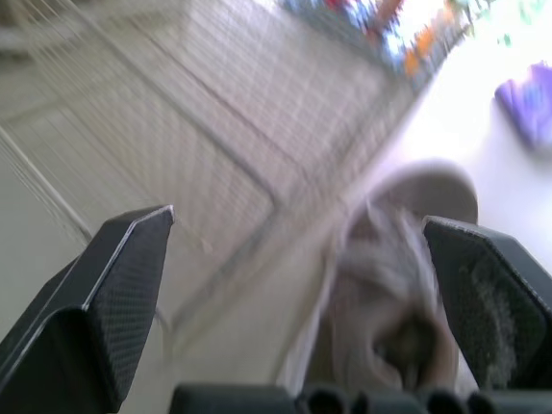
Question: Where along the depth axis is pixel (122, 391), counting from the camera? Roughly is fine.
Answer: Around 69 mm

Question: Where along the depth axis is pixel (147, 270), counting from the camera? Roughly is fine.
Answer: Around 83 mm

Question: Where along the depth axis is pixel (152, 216), counting from the camera? Roughly is fine.
Answer: Around 88 mm

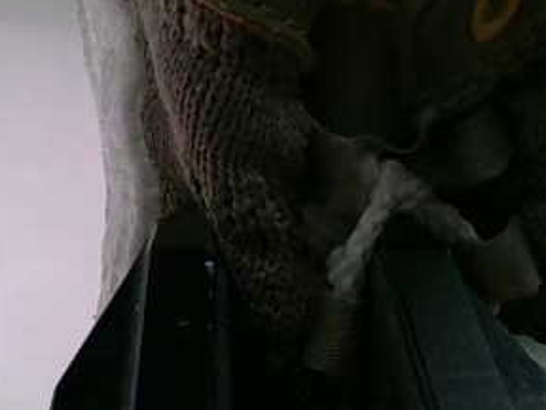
Question: Where along the depth axis is pixel (209, 219), counting from the camera? Roughly is fine.
Answer: Around 81 mm

Question: Where along the depth axis is pixel (129, 2), counting from the camera? Roughly is fine.
Answer: Around 89 mm

Question: Where along the depth axis is pixel (397, 249), counting from the camera? Roughly is fine.
Answer: Around 81 mm

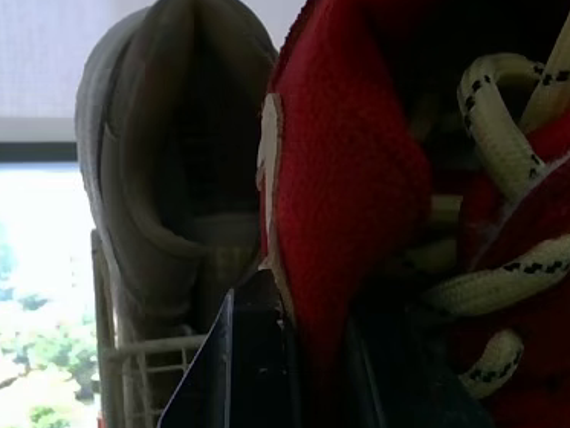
Question: Where along the depth axis is pixel (549, 410), counting from the camera? Roughly is fine.
Answer: Around 81 mm

Question: Where along the depth axis is pixel (148, 48), counting from the camera? Roughly is fine.
Answer: Around 176 mm

Question: Where along the depth axis is pixel (127, 254), counting from the camera? Roughly is fine.
Answer: Around 186 mm

